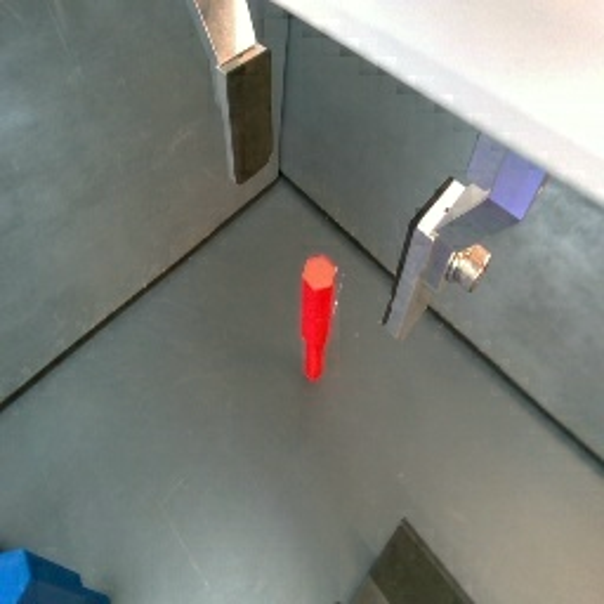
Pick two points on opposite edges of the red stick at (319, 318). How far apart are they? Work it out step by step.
True span ≈ 2.2 cm
Endpoints: (300, 318), (331, 318)
Span in pixels = 331 - 300 = 31 px
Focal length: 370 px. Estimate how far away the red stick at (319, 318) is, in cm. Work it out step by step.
Distance from the camera = focal length * true span / span in pixels = 370 * 2.2 / 31 = 26.3 cm
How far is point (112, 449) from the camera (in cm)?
29.4
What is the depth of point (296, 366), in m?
0.329
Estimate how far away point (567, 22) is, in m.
0.061
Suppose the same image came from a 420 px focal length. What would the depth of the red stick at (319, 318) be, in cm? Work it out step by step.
Distance from the camera = focal length * true span / span in pixels = 420 * 2.2 / 31 = 29.8 cm
